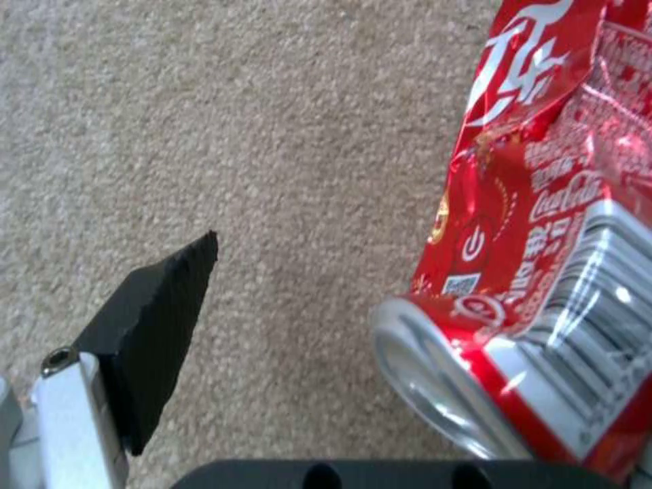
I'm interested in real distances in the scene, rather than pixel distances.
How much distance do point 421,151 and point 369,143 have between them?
2.2 cm

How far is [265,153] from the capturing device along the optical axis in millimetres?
146

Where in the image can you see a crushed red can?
(536,237)

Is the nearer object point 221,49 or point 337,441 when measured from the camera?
point 337,441

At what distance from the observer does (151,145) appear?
0.15m

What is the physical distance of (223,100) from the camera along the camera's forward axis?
155mm

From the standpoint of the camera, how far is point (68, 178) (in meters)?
0.16

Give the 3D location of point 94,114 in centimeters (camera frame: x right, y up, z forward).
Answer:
(-11.5, 4.8, 16.3)

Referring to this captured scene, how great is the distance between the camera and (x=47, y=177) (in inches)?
6.21

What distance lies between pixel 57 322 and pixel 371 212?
0.450 ft

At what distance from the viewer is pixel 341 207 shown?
136 mm

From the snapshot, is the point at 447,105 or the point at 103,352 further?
the point at 447,105

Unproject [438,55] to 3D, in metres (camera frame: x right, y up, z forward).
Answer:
(0.049, 0.063, 0.146)

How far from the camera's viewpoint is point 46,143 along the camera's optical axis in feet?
0.53

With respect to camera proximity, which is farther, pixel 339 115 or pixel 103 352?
pixel 339 115

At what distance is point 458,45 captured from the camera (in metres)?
0.15

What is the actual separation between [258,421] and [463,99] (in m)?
0.13

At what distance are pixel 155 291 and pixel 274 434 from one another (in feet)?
0.20
